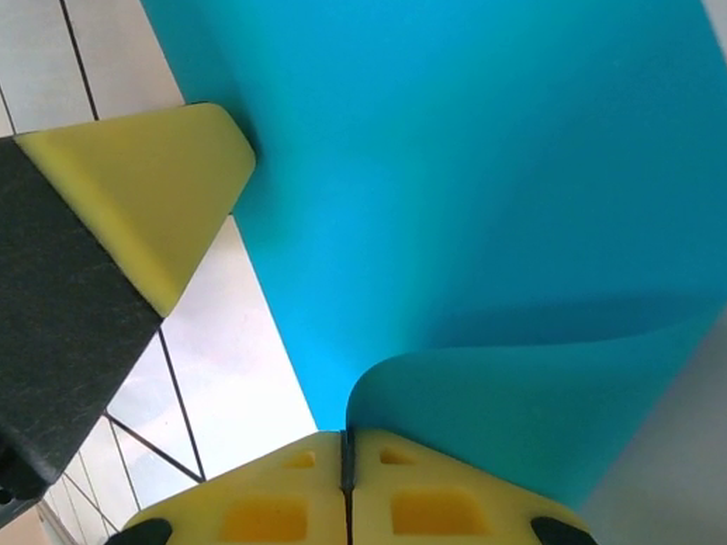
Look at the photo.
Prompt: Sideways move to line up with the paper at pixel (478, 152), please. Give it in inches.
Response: Taken left-right from the claw, the paper at pixel (478, 152) is located 0.7 in to the right.

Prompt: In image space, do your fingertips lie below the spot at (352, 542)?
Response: No.

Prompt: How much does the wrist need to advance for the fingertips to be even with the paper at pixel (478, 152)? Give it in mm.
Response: The along-axis distance from the fingertips to the paper at pixel (478, 152) works out to 6 mm.

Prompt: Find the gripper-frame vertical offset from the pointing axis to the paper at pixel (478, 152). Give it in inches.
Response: The up/down move of the end effector in its own frame that lines it up with the paper at pixel (478, 152) is 2.0 in up.

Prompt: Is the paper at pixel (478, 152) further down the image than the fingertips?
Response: No.

